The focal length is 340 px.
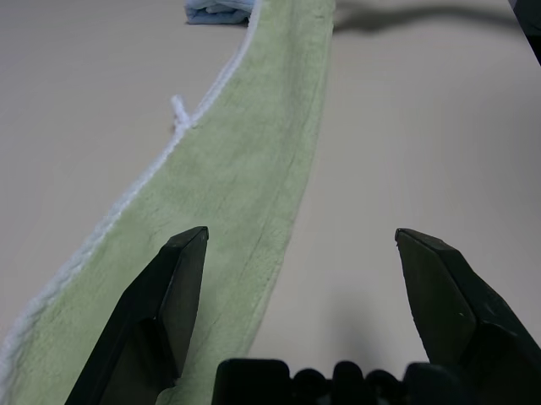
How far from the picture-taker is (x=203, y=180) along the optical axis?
0.260 m

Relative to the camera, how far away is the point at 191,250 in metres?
0.106

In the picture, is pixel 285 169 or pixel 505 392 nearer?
pixel 505 392

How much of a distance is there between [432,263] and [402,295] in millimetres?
112

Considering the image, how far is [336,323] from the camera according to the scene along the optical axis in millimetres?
187

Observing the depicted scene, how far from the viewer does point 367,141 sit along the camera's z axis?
11.56 inches

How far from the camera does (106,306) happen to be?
0.204m

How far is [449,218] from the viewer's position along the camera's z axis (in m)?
0.229

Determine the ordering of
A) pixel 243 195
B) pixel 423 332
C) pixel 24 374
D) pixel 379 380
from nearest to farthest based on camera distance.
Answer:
pixel 379 380 → pixel 423 332 → pixel 24 374 → pixel 243 195

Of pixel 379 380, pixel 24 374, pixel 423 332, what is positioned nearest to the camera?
pixel 379 380

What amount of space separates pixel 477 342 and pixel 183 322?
73mm

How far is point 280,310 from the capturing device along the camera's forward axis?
7.68 inches

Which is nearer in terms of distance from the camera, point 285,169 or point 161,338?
point 161,338

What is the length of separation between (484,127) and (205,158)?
0.815 feet

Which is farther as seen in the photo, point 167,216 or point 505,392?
point 167,216

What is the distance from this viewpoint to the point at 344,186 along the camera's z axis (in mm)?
258

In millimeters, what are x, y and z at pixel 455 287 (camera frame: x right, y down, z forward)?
(46, 20, 81)

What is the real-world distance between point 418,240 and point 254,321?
0.388ft

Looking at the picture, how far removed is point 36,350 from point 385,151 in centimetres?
28.1

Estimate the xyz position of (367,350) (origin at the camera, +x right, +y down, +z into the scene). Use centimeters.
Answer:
(5.2, 7.7, 17.6)

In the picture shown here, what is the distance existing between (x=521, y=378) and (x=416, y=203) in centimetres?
18.9

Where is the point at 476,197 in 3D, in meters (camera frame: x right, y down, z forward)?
(0.150, -0.006, 0.240)

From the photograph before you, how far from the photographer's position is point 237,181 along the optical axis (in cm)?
25.8
